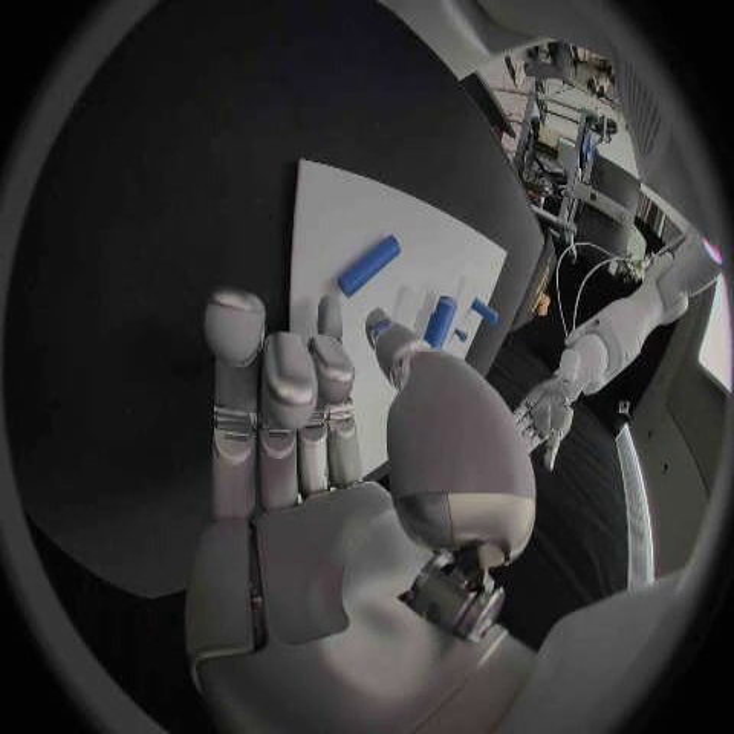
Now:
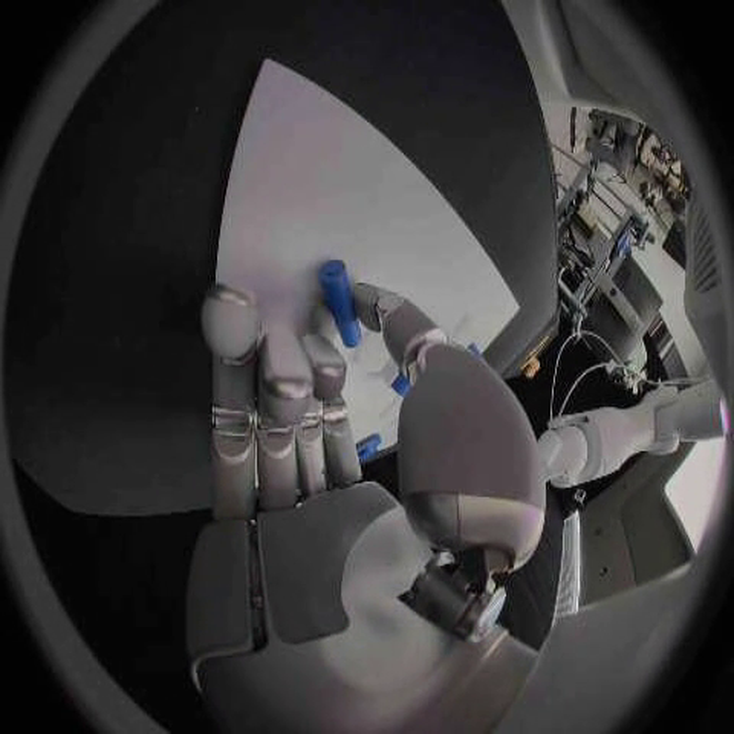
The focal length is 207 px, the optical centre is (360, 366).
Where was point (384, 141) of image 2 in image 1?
[373, 182]
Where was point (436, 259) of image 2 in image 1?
[426, 243]
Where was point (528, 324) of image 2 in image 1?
[521, 263]
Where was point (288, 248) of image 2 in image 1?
[330, 275]
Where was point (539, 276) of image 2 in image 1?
[514, 217]
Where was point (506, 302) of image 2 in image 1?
[493, 252]
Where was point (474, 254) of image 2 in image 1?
[453, 227]
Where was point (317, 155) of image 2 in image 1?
[337, 208]
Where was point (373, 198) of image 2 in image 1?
[375, 221]
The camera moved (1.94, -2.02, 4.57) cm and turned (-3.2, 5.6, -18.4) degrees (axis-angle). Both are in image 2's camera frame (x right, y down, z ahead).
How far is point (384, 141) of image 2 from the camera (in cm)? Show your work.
Same point in image 1: (373, 182)
Lens distortion: too large to triangulate
Depth by eye ≈ 7.2 cm
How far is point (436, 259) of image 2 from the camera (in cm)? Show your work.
Same point in image 1: (426, 243)
Lens distortion: too large to triangulate
Depth by eye ≈ 13.6 cm
